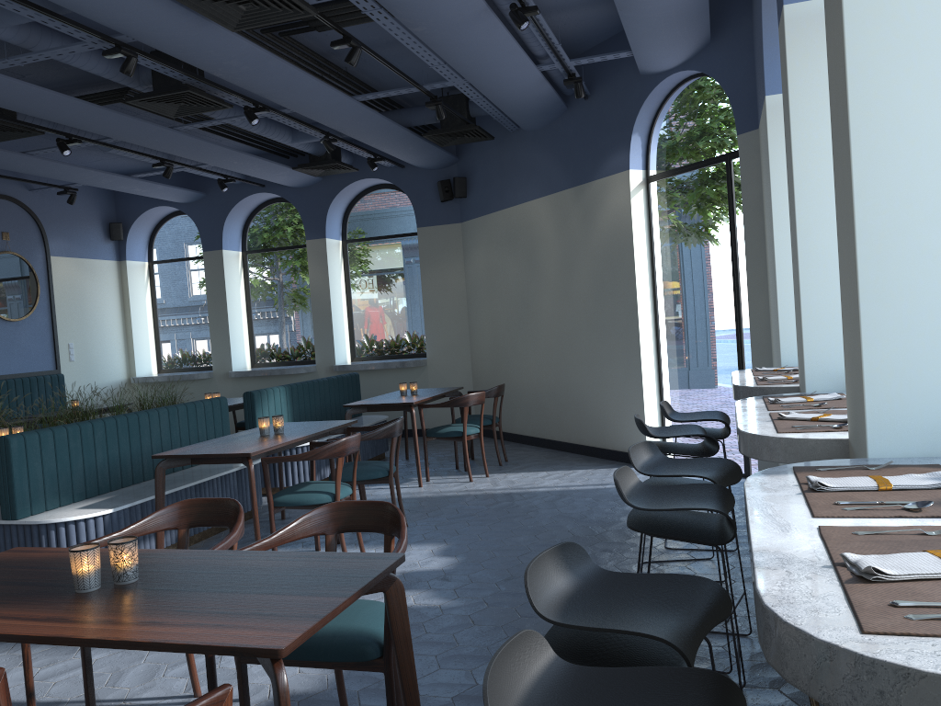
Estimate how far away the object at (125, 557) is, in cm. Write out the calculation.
Edges: (121, 538), (128, 584)
True span ≈ 13.1 cm
Apparent span = √((128 − 121)² + (584 − 538)²) = 47 px
Focal length ≈ 810 px
Depth = focal length × true span / apparent span = 810 × 13.1 / 47 = 225.8 cm
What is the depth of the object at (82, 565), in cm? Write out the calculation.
Edges: (84, 544), (86, 592)
True span ≈ 13.4 cm
Apparent span = √((86 − 84)² + (592 − 544)²) = 48 px
Depth = focal length × true span / apparent span = 810 × 13.4 / 48 = 226.1 cm
